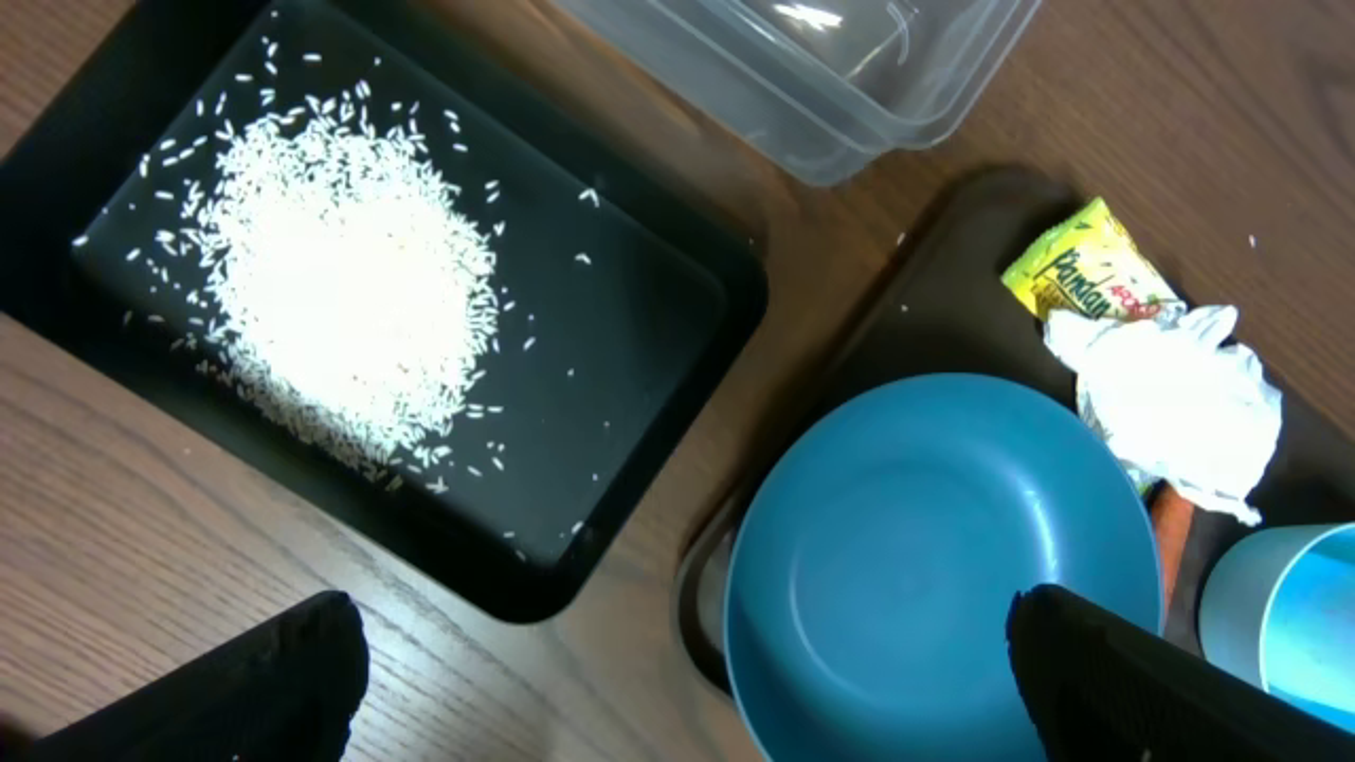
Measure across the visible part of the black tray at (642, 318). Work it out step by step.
Physical size ≈ 28.5 cm
Edges: (76, 76), (671, 447)
Size in pixels = sqrt((671 - 76)^2 + (447 - 76)^2) = 701 px
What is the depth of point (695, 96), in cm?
32.4
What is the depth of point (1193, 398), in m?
0.330
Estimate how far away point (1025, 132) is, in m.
0.359
